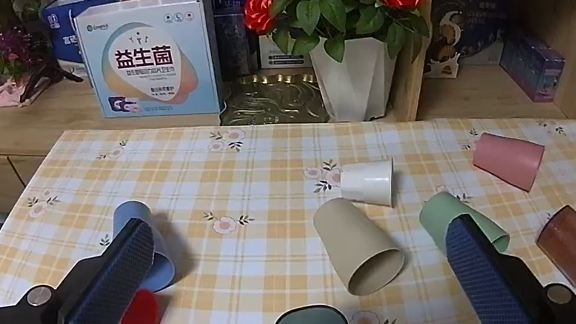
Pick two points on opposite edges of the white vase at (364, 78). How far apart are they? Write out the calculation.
Physical size: about 12.9 cm
Edge pixels: (318, 82), (391, 77)
Size in the image = sqrt((391 - 318)^2 + (82 - 77)^2) = 73 px
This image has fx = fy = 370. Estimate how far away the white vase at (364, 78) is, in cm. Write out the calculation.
Distance from the camera = focal length * physical size / size in the image = 370 * 12.9 / 73 = 65.4 cm
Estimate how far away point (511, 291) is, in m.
0.07
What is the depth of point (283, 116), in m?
0.71
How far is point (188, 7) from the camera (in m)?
0.60
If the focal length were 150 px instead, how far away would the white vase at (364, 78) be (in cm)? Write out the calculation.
Distance from the camera = focal length * physical size / size in the image = 150 * 12.9 / 73 = 26.5 cm
